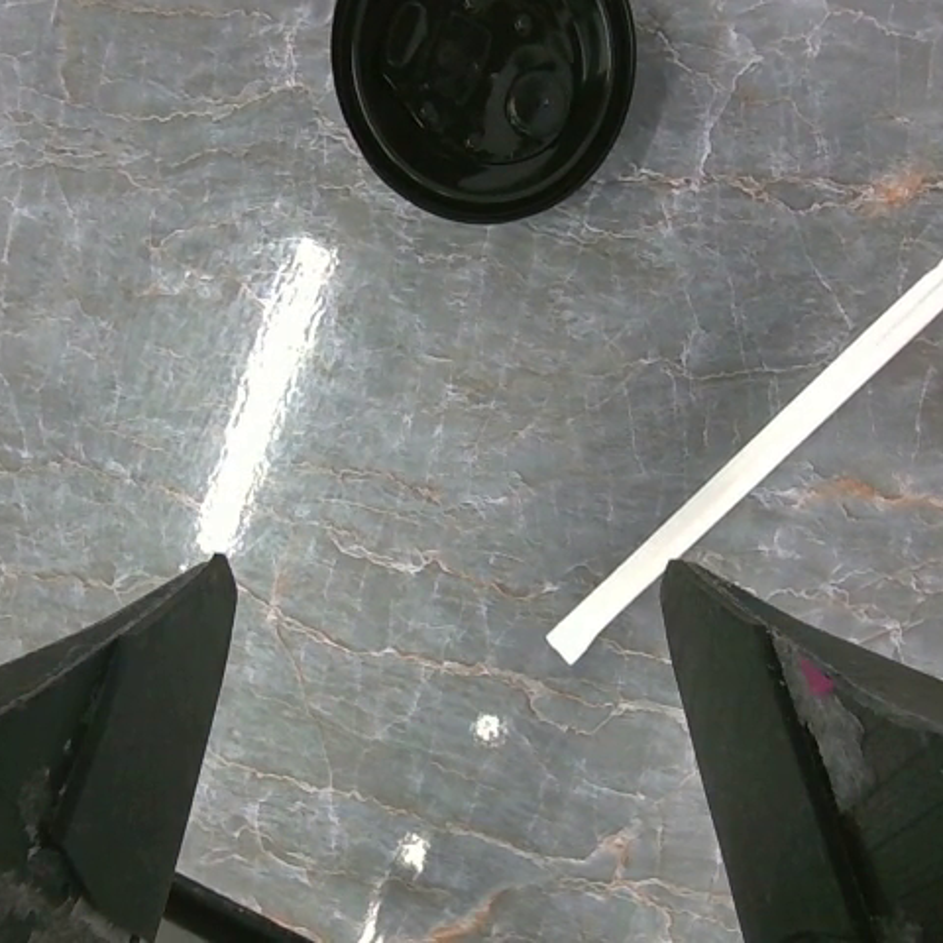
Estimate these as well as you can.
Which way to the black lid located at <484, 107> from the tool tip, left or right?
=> right
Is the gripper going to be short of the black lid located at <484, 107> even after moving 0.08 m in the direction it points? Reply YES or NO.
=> YES
